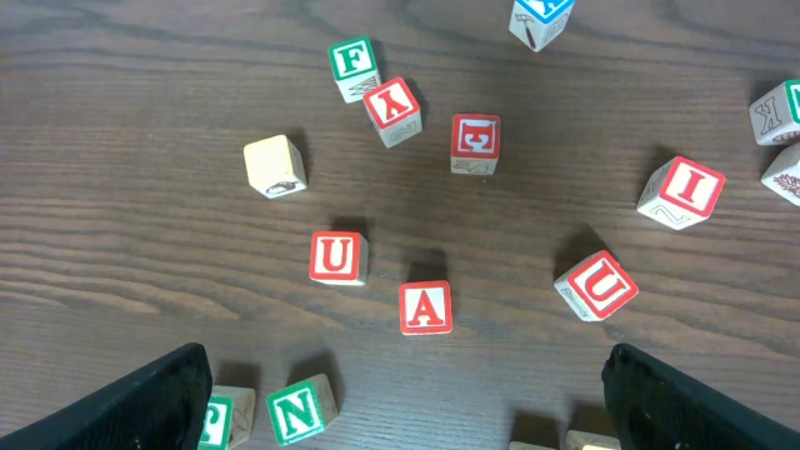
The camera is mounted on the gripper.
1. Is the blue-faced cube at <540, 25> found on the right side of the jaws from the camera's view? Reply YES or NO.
YES
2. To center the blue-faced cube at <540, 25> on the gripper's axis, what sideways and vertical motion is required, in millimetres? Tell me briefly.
Move 95 mm to the right and 74 mm up.
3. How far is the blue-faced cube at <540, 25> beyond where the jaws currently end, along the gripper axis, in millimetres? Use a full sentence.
To be level with the blue-faced cube at <540, 25>, the gripper must still advance 239 mm.
